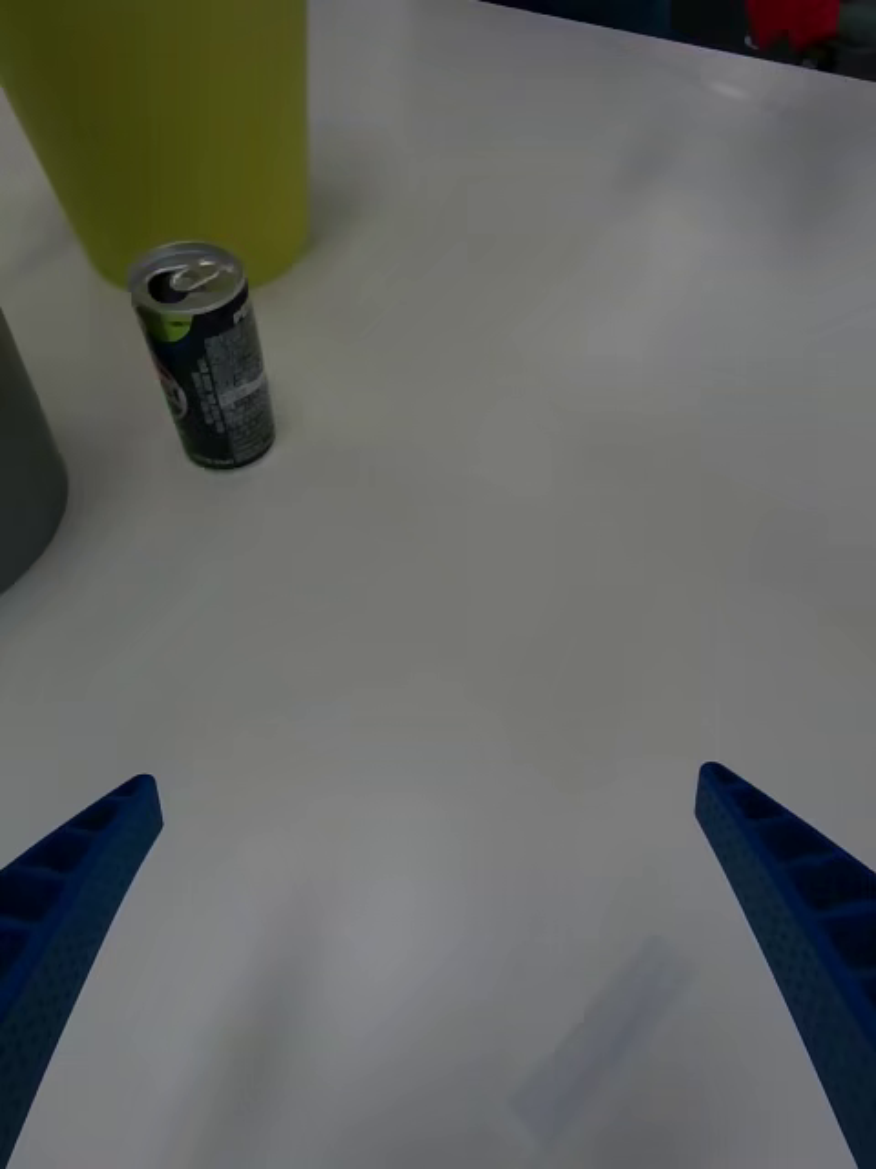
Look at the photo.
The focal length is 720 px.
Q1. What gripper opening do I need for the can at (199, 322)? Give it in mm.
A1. About 49mm, judging by the image.

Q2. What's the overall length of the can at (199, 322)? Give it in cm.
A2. About 11.0cm, I think.

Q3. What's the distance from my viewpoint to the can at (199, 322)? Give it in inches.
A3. That's 12.3in.

